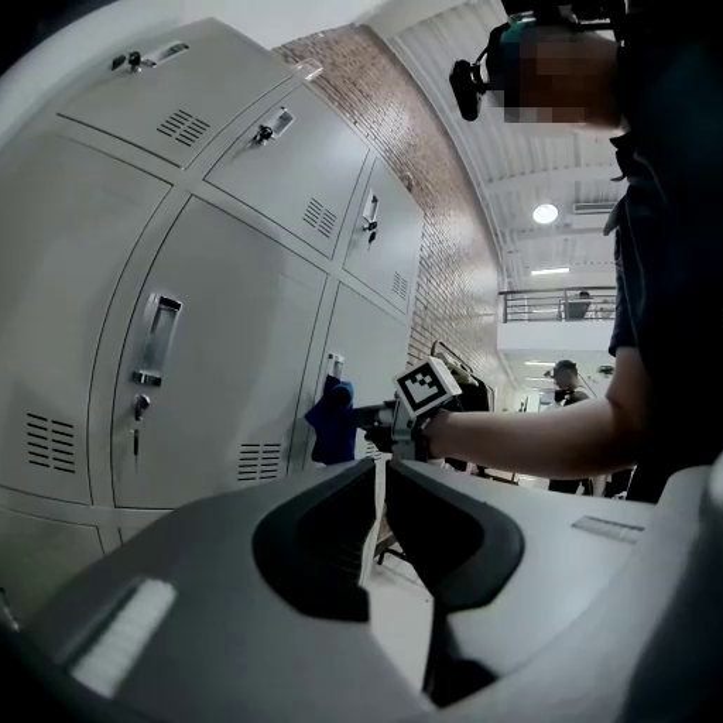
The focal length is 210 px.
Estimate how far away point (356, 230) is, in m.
0.443
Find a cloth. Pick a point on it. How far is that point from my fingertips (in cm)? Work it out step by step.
Where the fingertips would meet: at (397, 457), depth ≈ 11.0 cm
Cloth: at (331, 418), depth ≈ 33.4 cm
Forward = object depth − fingertip depth = 33.4 − 11.0 = 22.4 cm
Right of the fingertips ≈ -9.2 cm
Down from the fingertips ≈ 4.3 cm
Straight-line distance = √(forward² + right² + down²) = √(22.4² + (-9.2)² + 4.3²) = 24.6 cm
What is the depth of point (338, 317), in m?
0.413
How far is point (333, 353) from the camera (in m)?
0.409
